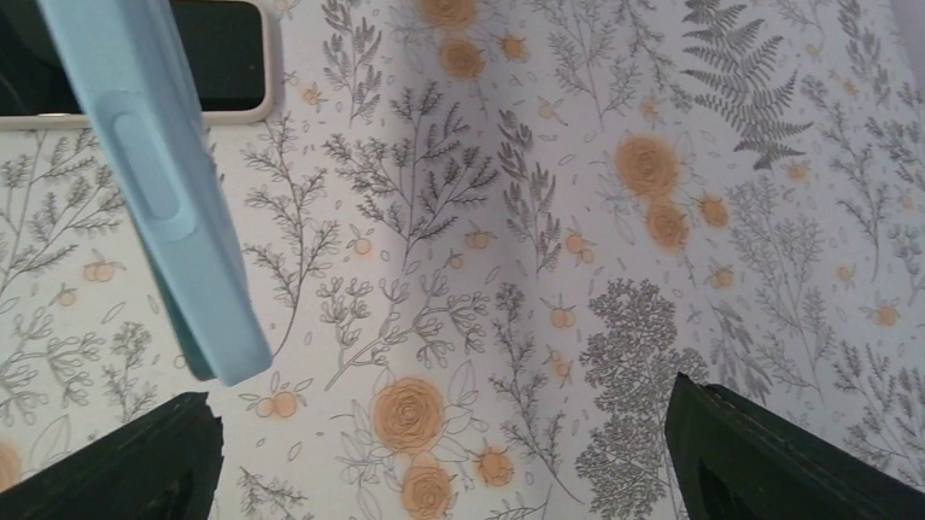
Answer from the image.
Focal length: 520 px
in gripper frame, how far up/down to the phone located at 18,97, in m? up: 0.022
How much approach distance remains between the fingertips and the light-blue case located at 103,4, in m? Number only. 0.017
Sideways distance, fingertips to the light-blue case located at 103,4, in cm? left: 5.7
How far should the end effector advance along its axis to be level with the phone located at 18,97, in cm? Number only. 19.3
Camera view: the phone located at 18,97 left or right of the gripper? left
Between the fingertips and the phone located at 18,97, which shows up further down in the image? the fingertips
